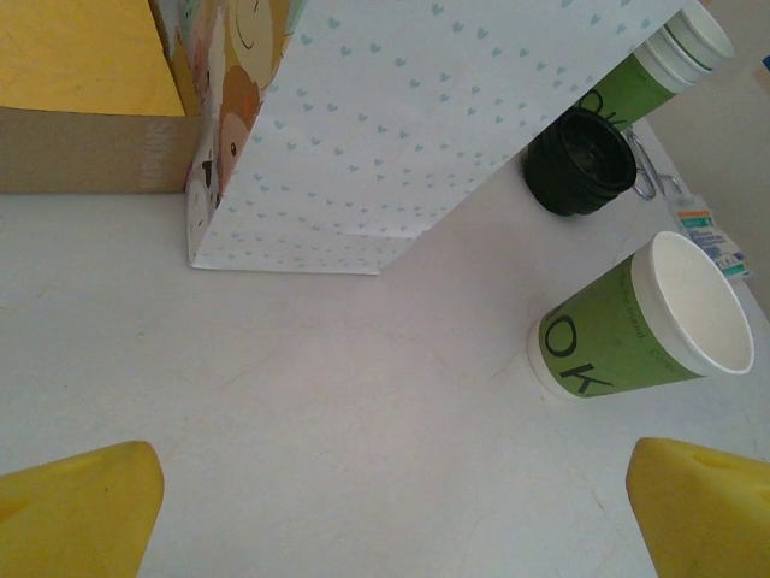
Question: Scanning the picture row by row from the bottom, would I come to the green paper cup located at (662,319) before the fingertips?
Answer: no

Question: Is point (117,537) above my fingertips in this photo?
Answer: no

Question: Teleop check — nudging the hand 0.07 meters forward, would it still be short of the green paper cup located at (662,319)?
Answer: yes

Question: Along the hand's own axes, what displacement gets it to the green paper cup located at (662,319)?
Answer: right: 0.14 meters, down: 0.05 meters, forward: 0.14 meters

